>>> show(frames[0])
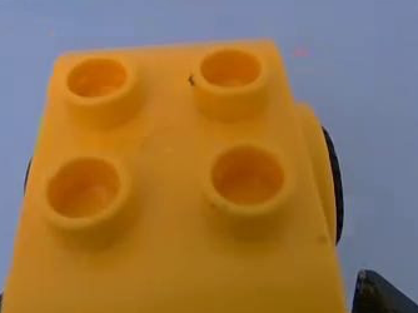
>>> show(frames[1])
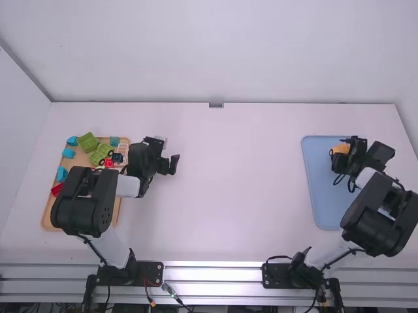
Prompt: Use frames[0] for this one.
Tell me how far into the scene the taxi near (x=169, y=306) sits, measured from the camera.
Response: 2.0 inches.

